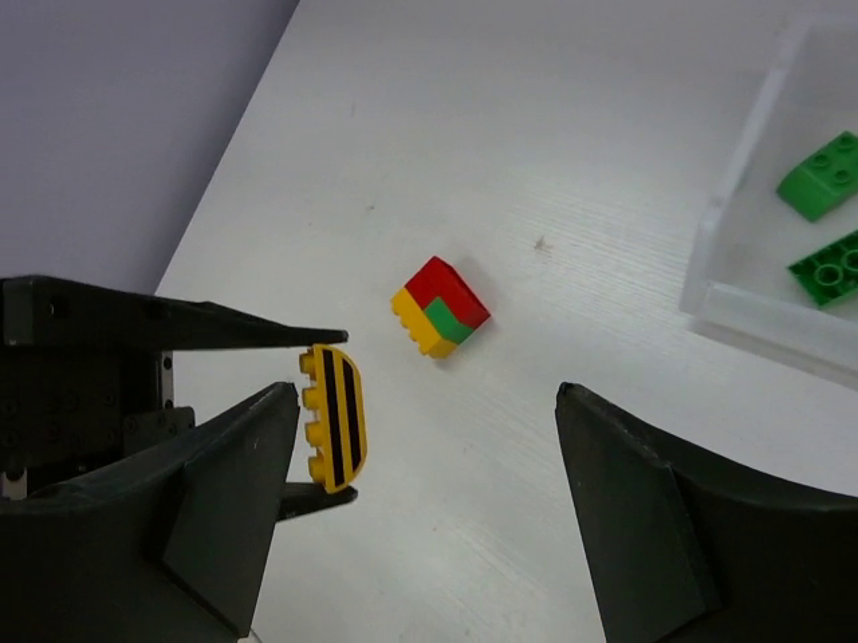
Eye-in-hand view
Operator: If this image were projected onto a see-through screen, is the white tray located at (752, 227) on the left or right for viewers behind the screen?
Robot: left
Operator: To keep clear of the green brick located at (823, 181), which way should the gripper head, left or right, from the camera's view?
Robot: left
